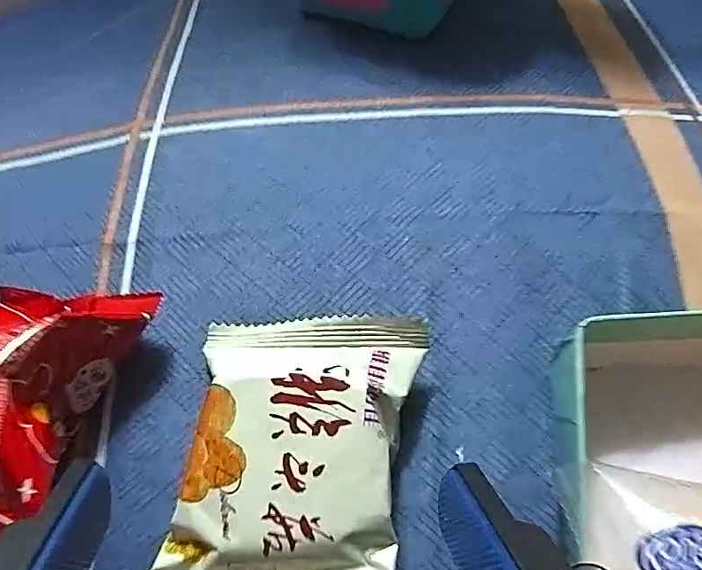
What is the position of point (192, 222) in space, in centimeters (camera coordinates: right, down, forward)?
(-5.5, -2.3, 18.6)

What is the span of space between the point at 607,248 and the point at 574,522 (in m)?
0.09

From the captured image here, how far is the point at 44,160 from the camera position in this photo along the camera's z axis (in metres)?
0.21

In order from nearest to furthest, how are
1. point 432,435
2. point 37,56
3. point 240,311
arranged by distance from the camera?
point 432,435 < point 240,311 < point 37,56

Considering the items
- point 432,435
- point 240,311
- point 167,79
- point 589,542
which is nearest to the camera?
point 589,542

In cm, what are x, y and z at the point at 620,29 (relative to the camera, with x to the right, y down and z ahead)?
(14.1, -12.9, 23.1)

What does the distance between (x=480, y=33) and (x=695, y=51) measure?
12.0 cm

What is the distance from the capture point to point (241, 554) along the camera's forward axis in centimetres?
12.1

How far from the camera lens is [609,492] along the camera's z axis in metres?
0.10

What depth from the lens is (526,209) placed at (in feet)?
0.59

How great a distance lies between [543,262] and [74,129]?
203 millimetres

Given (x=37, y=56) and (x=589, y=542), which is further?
(x=37, y=56)

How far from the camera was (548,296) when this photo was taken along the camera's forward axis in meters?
0.17

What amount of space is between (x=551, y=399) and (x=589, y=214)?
71 mm

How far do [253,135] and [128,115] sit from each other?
6.3 cm

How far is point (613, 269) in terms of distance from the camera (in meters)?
0.17

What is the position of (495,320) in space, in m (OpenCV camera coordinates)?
(0.044, 0.010, 0.162)

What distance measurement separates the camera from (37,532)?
7.6 centimetres

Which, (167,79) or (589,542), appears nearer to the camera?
(589,542)

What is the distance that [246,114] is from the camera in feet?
0.69

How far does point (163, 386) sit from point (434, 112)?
142 millimetres

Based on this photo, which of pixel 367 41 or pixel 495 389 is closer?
pixel 495 389

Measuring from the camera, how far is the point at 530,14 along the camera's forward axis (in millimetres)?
237
